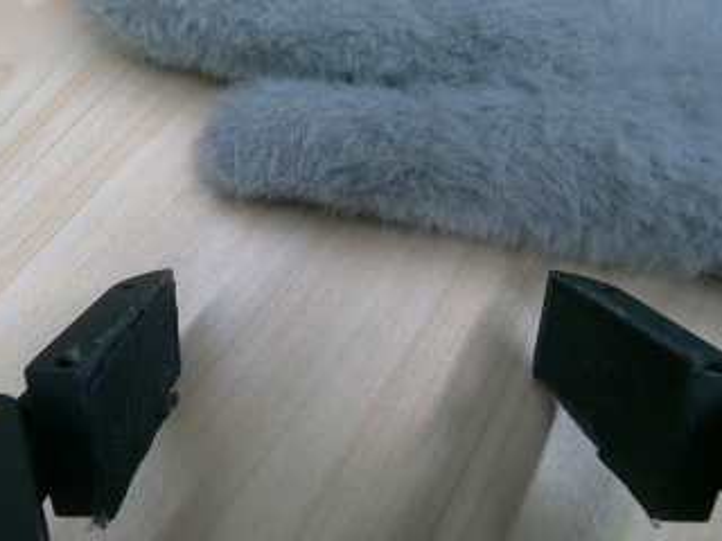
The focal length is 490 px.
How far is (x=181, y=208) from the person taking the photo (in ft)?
0.38

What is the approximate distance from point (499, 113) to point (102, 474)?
0.315 feet

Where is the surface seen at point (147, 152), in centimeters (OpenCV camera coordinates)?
(-5.5, -3.0, 12.1)

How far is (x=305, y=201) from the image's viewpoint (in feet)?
0.39

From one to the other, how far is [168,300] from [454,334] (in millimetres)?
62

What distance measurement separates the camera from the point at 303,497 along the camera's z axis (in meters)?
0.10

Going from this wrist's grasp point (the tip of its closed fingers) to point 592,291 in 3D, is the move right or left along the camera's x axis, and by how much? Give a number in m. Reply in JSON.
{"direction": "right", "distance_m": 0.039}

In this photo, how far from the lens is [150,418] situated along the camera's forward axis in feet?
0.24

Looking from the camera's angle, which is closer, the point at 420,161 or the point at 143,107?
the point at 420,161

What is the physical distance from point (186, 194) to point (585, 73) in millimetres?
93

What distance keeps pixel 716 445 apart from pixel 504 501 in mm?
45

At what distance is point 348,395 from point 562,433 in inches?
1.79

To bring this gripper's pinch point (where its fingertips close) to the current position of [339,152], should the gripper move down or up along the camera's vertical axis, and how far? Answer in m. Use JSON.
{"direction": "up", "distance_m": 0.033}

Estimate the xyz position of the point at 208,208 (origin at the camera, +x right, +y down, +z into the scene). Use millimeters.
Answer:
(-38, -15, 117)

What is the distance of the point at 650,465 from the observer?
0.235 ft

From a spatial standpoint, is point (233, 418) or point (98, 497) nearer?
point (98, 497)

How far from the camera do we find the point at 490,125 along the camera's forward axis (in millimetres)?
104

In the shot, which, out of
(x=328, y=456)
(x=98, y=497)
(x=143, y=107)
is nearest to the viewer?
(x=98, y=497)

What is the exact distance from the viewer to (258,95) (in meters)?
0.11

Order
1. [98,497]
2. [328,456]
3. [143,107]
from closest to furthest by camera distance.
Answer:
[98,497]
[328,456]
[143,107]

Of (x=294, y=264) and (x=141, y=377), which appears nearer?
(x=141, y=377)

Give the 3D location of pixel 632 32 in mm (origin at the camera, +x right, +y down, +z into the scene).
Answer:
(56, -49, 106)

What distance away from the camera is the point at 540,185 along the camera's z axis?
0.341 ft

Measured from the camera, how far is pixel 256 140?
0.365 feet

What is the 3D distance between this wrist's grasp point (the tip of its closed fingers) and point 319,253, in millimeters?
15

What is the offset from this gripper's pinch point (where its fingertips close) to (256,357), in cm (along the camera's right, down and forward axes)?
(-2.2, 1.2, -0.8)
